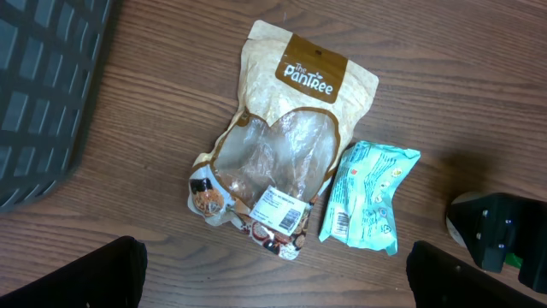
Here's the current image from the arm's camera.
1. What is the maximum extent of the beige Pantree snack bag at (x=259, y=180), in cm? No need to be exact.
21 centimetres
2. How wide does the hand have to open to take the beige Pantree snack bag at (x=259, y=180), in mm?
118 millimetres
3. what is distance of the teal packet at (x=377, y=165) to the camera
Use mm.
285 millimetres
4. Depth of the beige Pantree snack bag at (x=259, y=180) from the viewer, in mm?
276 millimetres
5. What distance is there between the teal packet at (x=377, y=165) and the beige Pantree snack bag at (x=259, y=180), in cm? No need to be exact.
12 centimetres
